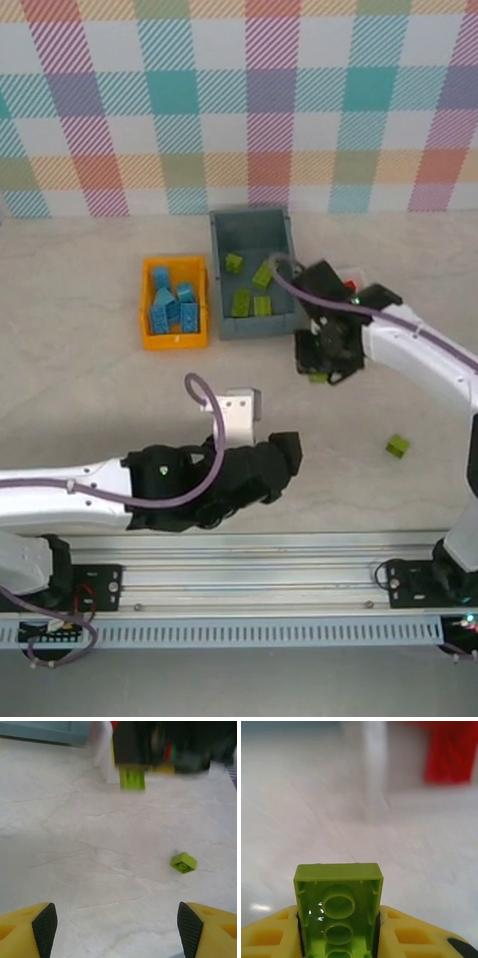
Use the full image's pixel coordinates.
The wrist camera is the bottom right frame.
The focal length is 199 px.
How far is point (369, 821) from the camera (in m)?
0.20
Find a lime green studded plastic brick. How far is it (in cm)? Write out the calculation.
Pixel: (338, 898)
Edge pixels: (298, 913), (378, 913)
Apparent span = 378 - 298 = 80 px
Real span ≈ 3.0 cm
Distance = focal length × real span / apparent span = 199 × 3.0 / 80 = 7.5 cm
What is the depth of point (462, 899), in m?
0.20
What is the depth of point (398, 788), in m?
0.19
